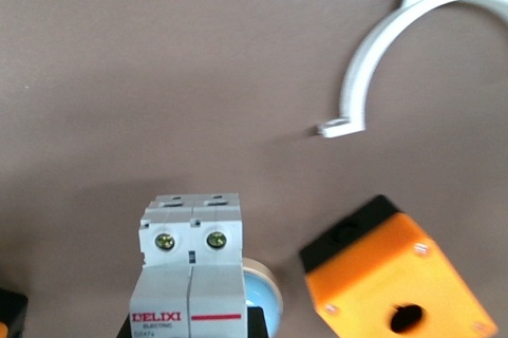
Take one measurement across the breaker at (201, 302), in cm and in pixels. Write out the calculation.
Actual span ≈ 3.6 cm
Endpoints: (130, 307), (245, 300)
Apparent span = sqrt((245 - 130)^2 + (307 - 300)^2) = 115 px
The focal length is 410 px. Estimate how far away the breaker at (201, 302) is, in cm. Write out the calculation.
Depth = focal length * actual span / apparent span = 410 * 3.6 / 115 = 12.8 cm
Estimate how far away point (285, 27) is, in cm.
23.4
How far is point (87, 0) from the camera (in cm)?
23.0
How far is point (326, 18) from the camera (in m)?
0.232
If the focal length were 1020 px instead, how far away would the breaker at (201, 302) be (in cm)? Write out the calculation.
Depth = focal length * actual span / apparent span = 1020 * 3.6 / 115 = 31.9 cm
